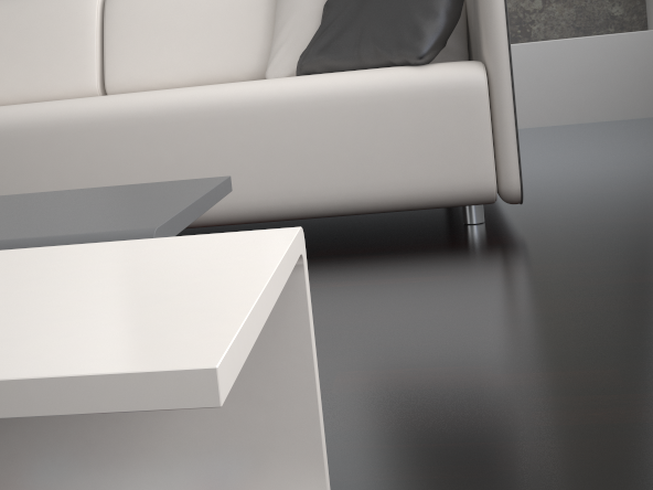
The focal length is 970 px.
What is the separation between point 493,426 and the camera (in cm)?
112

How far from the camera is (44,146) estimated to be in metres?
2.24

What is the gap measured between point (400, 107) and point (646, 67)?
2.58 meters

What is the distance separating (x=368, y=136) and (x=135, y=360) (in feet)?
5.97

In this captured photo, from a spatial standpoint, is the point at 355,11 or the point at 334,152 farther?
the point at 355,11

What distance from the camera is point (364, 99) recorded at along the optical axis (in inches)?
85.0

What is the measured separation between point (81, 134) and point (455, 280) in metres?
0.97

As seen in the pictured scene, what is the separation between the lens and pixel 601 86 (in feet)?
14.4

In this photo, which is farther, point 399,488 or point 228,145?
point 228,145

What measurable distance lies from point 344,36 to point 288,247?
1.90m

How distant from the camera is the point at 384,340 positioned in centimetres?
147

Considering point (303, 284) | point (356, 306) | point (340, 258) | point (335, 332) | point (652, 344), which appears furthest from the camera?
point (340, 258)

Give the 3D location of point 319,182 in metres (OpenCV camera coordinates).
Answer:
(-0.02, -0.14, 2.20)

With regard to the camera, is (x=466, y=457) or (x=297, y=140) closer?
(x=466, y=457)

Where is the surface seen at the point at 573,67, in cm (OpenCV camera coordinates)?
(111, -80, 439)

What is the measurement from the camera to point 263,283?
0.50 m

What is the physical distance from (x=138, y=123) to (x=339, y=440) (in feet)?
4.20

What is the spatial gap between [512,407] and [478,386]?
0.08 metres

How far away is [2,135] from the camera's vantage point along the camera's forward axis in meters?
2.24

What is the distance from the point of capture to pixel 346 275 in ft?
6.25

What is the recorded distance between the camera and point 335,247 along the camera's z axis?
2178 mm

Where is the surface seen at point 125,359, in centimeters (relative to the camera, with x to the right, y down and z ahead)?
(-8, 4, 39)

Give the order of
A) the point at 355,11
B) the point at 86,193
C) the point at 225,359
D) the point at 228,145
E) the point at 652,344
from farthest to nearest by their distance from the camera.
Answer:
the point at 355,11, the point at 228,145, the point at 652,344, the point at 86,193, the point at 225,359
